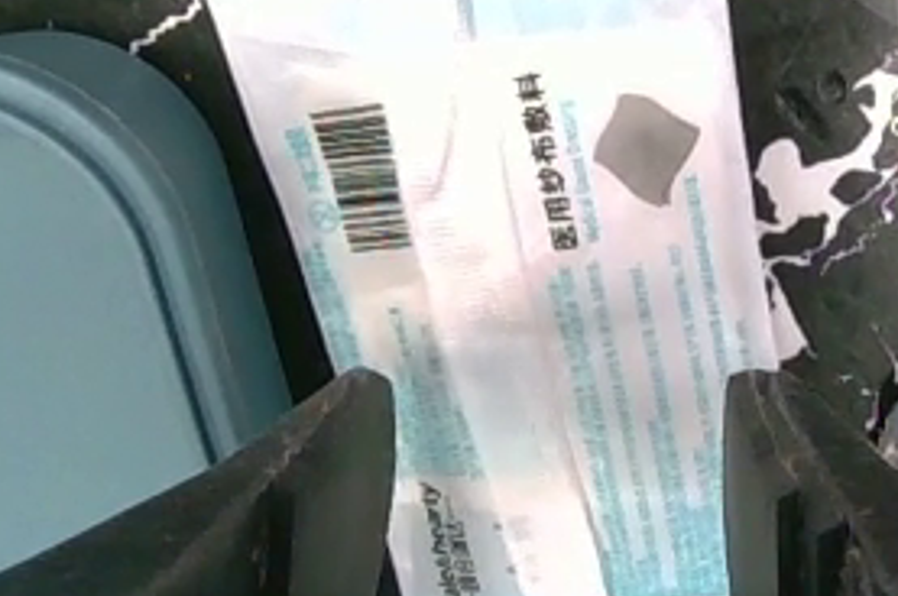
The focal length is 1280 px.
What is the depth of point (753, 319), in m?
0.160
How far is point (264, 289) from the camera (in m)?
0.166
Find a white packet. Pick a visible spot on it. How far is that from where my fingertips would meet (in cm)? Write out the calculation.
Where the fingertips would meet: at (555, 392), depth ≈ 14.9 cm
White packet: at (504, 147), depth ≈ 15.2 cm
Forward = object depth - fingertip depth = 15.2 - 14.9 = 0.3 cm
Right of the fingertips ≈ -0.6 cm
Down from the fingertips ≈ -2.9 cm
Straight-line distance = √(forward² + right² + down²) = √(0.3² + (-0.6)² + (-2.9)²) = 3.0 cm
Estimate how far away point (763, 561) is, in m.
0.115
